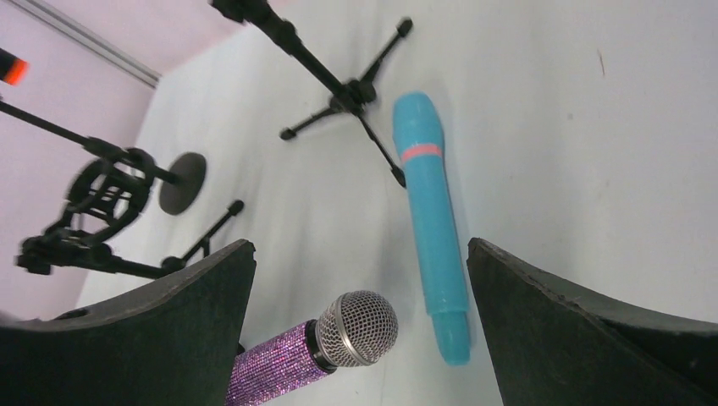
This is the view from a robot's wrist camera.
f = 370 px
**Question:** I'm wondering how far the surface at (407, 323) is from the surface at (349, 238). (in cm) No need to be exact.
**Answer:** 11 centimeters

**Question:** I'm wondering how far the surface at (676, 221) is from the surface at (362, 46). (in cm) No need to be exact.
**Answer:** 38 centimeters

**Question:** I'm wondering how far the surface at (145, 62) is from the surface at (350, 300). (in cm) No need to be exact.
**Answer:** 90 centimeters

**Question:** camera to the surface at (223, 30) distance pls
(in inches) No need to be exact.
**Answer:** 29 inches

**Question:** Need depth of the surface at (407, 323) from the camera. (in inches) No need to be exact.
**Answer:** 12 inches

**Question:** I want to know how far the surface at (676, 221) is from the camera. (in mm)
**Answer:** 230 millimeters

